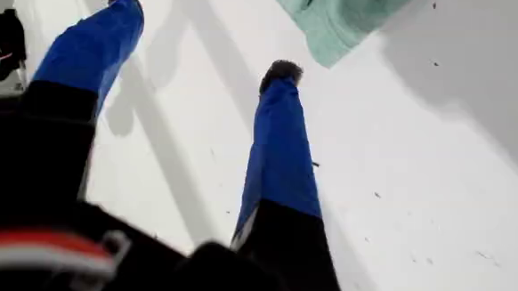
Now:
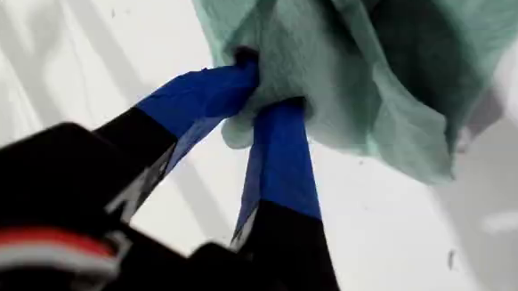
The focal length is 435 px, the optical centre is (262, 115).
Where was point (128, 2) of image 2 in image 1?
out of view
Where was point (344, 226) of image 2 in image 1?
[436, 117]
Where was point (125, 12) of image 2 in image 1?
out of view
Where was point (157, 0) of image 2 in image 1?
out of view
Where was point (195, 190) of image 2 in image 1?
[253, 83]
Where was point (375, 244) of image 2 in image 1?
[477, 139]
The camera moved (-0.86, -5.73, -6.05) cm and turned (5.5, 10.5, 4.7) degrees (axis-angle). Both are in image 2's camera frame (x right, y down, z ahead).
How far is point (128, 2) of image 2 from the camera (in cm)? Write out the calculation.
Same point in image 1: out of view, so can't triangulate
Depth ≈ 38.7 cm
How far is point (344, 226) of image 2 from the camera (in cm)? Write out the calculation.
Same point in image 1: (436, 117)
Lens distortion: small
Corrected for the turn = (436, 117) rotated by (-5.5, -10.5, -4.7) degrees = (351, 147)
Shift in y = 147 - 226 = -79 px
Pixels from centre = 147 - 115 = 32 px
Depth = (focal length × move down - pixels from centre × move ahead) / shift = (435 × (-5.73) - 32 × (-6.05)) / (-79) = (-2492.55 - (-193.6)) / (-79) = -2298.95 / (-79) = 29.1 cm
